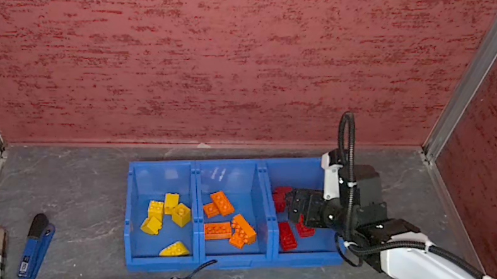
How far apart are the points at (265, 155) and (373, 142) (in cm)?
30.6
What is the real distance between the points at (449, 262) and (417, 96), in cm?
70.3
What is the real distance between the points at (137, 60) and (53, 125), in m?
0.325
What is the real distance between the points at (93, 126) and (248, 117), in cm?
41.5
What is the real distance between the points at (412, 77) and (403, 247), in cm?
63.8
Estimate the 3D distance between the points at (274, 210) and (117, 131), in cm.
51.1
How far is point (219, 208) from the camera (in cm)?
108.8
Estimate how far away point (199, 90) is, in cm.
112.1
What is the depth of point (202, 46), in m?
1.021
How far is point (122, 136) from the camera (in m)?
1.260
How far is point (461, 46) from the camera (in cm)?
102.8
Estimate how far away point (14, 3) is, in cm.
95.7
